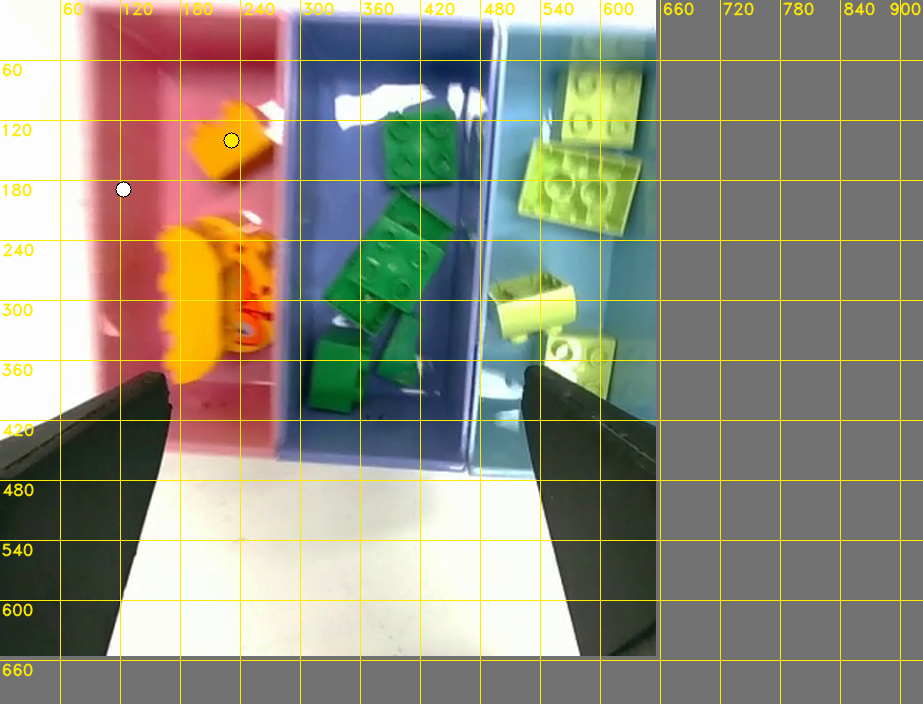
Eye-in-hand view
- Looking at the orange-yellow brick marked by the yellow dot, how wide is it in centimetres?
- around 3.5 cm
